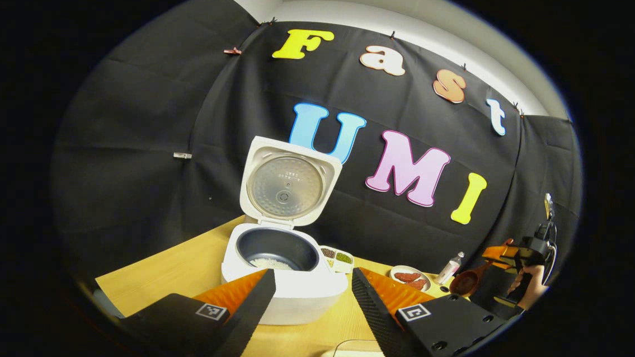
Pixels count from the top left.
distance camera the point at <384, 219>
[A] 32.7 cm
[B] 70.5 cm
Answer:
[B] 70.5 cm
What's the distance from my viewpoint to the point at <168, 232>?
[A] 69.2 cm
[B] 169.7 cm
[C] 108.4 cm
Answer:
[A] 69.2 cm
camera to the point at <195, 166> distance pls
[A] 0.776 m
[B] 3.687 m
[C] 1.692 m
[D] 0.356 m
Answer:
[A] 0.776 m
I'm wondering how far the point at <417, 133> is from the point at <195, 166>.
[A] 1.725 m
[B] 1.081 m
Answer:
[B] 1.081 m
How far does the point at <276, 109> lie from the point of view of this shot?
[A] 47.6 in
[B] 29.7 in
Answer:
[B] 29.7 in
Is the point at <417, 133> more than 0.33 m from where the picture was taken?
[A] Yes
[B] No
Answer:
[A] Yes
